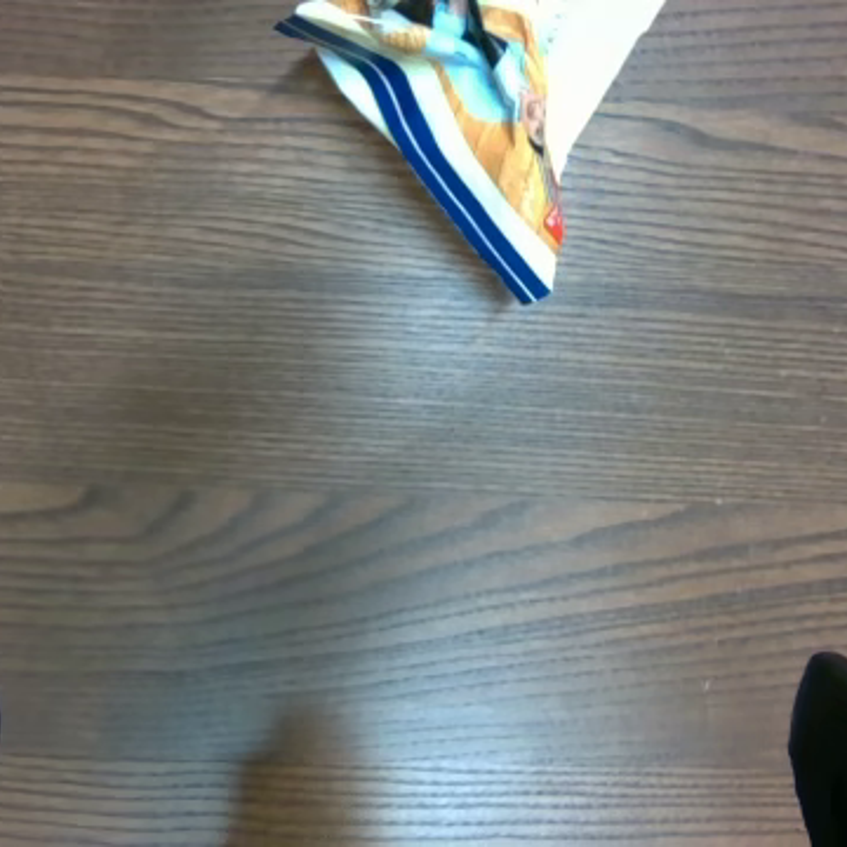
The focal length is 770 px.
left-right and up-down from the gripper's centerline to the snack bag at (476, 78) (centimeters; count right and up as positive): (+3, +6)
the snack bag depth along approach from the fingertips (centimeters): 20
